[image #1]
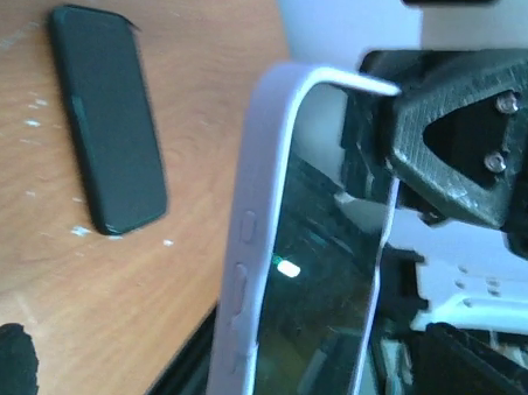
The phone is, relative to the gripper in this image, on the left.
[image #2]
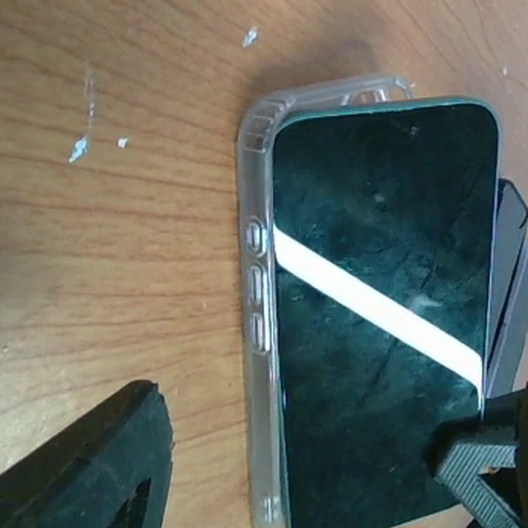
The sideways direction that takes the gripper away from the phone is left.
